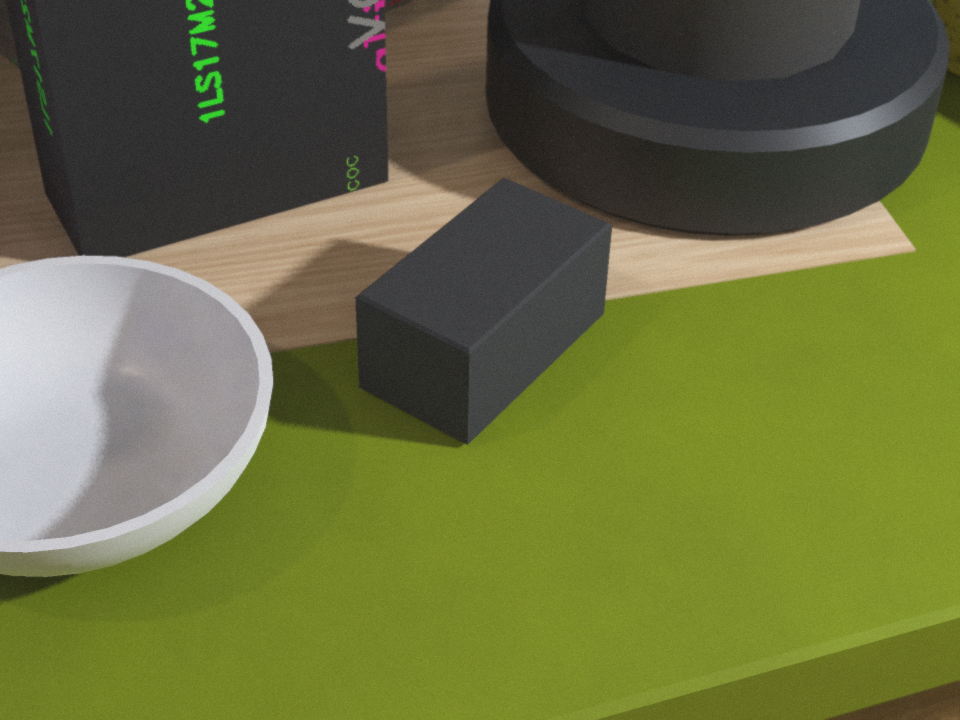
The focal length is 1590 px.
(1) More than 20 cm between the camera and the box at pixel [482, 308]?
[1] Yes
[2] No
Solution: [1]
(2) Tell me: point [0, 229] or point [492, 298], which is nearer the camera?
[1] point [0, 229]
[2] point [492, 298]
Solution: [2]
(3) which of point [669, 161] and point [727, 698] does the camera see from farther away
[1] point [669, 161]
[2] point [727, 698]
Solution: [1]
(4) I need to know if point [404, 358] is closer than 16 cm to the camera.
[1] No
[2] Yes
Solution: [1]
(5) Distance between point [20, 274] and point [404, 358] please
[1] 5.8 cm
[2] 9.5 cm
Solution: [2]
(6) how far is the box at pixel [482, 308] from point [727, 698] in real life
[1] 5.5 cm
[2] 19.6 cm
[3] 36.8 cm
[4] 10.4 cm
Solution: [4]
